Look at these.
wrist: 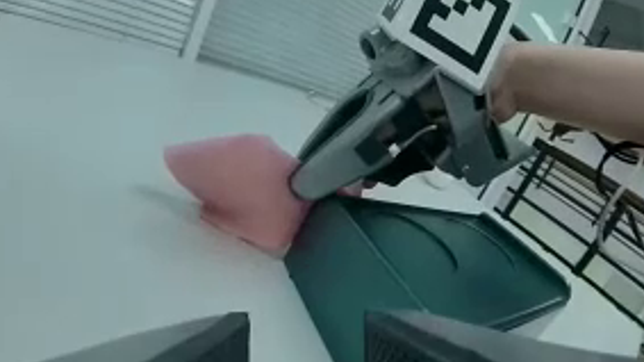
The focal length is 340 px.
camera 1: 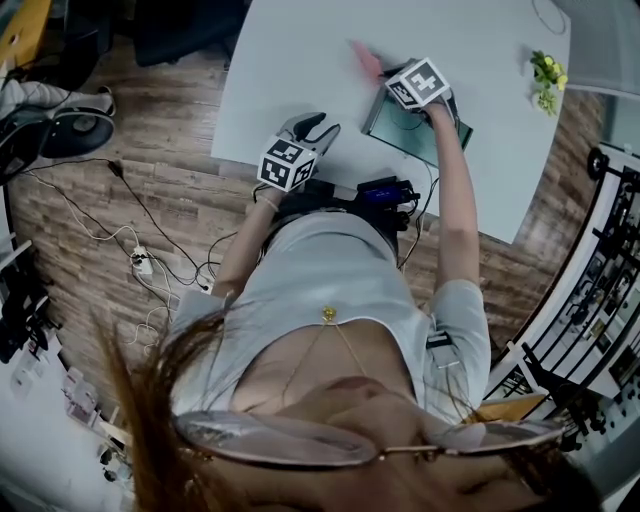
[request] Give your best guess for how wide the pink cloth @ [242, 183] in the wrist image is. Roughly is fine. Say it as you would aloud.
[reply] twelve centimetres
